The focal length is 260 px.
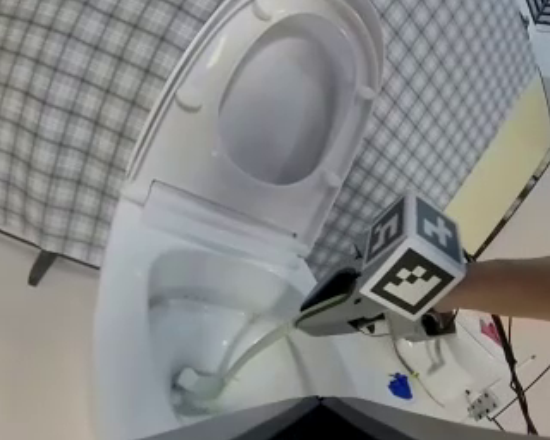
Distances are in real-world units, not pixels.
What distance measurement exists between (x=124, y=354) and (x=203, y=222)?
0.900 feet

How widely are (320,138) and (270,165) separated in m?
0.114

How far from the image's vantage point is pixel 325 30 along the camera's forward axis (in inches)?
16.89

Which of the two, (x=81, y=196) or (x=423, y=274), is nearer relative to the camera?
(x=423, y=274)

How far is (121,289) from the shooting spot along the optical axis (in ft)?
0.788

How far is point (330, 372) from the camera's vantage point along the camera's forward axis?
328 millimetres

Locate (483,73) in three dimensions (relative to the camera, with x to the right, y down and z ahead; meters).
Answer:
(0.831, -0.646, 0.826)

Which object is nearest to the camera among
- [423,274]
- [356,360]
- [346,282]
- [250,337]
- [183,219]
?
[423,274]

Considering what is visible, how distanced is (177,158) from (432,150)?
0.956 meters

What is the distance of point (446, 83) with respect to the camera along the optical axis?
0.804m

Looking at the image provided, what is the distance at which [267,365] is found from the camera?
0.447 meters

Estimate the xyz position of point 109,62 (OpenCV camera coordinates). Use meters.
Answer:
(-0.394, -0.380, 0.538)

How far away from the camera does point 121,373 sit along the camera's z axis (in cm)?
16.2

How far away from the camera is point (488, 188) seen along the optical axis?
1.169 meters

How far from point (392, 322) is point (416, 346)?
1.321 metres

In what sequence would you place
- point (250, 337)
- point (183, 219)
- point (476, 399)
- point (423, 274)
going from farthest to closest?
1. point (476, 399)
2. point (250, 337)
3. point (183, 219)
4. point (423, 274)

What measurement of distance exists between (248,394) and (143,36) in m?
0.808

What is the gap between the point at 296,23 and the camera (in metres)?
0.415

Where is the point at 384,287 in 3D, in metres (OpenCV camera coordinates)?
(0.087, 0.054, 0.192)

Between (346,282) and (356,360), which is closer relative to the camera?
(346,282)

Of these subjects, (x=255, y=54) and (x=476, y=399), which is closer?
(x=255, y=54)

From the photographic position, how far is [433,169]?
3.222 ft

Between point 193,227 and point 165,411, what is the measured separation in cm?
29.3
